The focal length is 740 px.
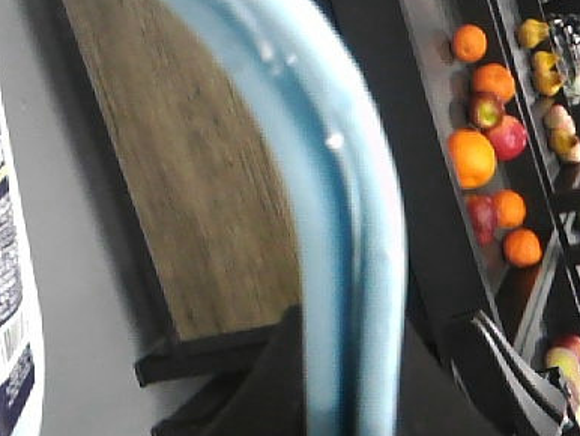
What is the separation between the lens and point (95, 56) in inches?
54.39

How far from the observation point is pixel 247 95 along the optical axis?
0.081 meters

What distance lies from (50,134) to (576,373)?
3.898ft

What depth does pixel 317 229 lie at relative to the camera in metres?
0.083

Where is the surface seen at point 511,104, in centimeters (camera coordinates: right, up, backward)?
(50.2, 25.7, -164.6)

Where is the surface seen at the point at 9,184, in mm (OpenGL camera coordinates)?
(-81, 10, -224)

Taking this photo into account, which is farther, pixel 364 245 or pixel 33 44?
pixel 33 44

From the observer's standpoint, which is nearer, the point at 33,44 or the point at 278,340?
the point at 278,340

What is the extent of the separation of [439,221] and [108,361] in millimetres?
724

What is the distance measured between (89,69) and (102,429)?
65.8 centimetres

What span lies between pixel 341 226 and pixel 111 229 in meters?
1.495

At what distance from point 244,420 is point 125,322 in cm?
147.5

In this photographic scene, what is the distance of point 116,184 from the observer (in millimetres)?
1444

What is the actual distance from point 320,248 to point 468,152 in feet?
3.919

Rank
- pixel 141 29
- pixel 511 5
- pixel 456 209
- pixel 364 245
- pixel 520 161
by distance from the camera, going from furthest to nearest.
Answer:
pixel 511 5
pixel 520 161
pixel 141 29
pixel 456 209
pixel 364 245

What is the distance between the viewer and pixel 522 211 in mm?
1469

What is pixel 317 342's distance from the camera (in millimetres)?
89

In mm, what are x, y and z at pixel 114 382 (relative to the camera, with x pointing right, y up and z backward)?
(-328, -308, -1459)

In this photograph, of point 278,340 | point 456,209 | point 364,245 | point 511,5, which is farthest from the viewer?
point 511,5

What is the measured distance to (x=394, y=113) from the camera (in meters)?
1.071

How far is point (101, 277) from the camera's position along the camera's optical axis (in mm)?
1483

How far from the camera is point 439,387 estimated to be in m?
0.090

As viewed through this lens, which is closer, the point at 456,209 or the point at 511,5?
the point at 456,209
